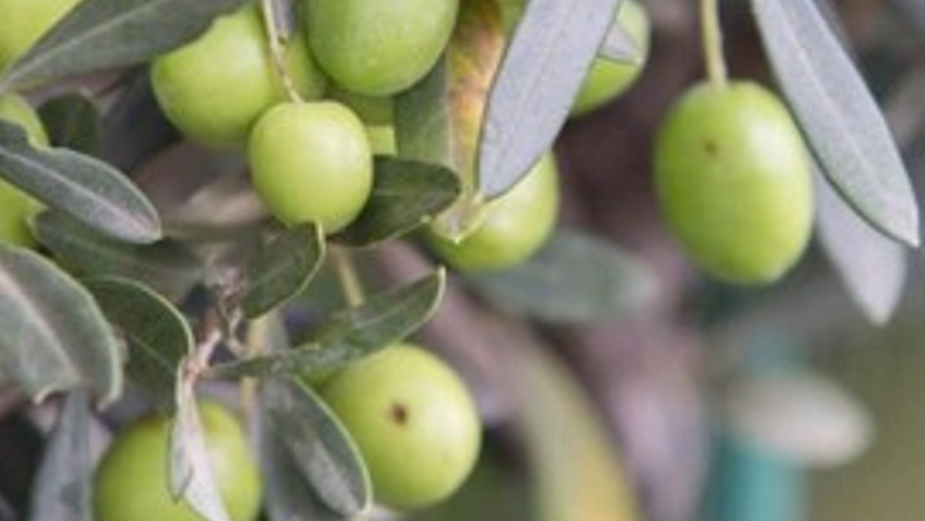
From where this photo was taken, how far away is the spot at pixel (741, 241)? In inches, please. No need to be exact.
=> 18 inches.
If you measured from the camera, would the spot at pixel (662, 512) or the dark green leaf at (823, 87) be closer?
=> The dark green leaf at (823, 87).
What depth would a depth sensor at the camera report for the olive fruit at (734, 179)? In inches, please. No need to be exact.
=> 18 inches.
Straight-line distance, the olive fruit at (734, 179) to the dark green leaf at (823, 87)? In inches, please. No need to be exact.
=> 2 inches.
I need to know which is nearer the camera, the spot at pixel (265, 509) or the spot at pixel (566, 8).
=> The spot at pixel (566, 8).
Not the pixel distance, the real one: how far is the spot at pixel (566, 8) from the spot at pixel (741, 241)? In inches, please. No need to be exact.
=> 3 inches.
